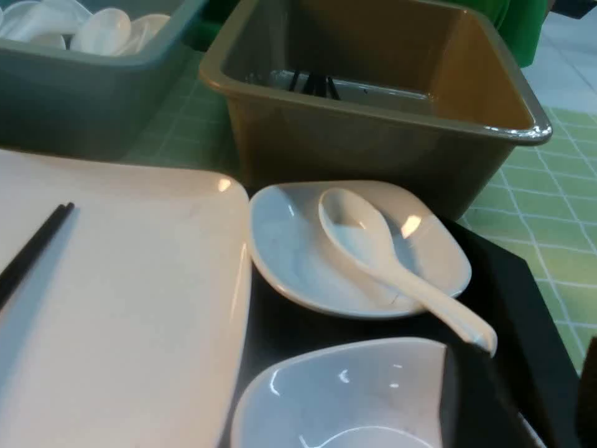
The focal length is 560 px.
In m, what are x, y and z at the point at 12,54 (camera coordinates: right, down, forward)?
(-0.175, -0.104, 0.361)

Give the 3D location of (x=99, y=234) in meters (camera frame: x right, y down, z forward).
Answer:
(-0.119, 0.006, 0.347)

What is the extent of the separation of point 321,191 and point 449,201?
10.5 cm

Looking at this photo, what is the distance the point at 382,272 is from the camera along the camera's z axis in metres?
0.326

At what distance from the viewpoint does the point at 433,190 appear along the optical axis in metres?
0.406

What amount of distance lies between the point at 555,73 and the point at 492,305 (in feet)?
1.910

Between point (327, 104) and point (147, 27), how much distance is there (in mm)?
294

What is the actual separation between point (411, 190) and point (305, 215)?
90mm

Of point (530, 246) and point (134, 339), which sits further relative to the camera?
point (530, 246)

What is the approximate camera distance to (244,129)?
385 mm

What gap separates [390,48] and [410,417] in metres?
0.443

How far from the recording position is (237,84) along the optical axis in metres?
0.362

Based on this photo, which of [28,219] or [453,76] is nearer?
[28,219]

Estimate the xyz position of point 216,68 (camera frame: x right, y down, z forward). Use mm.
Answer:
(-54, -103, 380)

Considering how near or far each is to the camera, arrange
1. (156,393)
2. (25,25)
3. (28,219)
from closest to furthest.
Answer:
(156,393)
(28,219)
(25,25)

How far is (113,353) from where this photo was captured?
283 millimetres

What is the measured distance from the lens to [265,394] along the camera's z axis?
242 millimetres

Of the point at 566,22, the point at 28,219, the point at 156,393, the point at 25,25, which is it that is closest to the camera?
the point at 156,393

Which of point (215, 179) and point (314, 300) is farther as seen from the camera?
point (215, 179)

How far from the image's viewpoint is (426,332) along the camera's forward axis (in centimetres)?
31.2

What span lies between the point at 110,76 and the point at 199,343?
0.189 metres

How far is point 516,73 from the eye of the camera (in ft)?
1.451

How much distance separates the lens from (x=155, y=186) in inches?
14.92
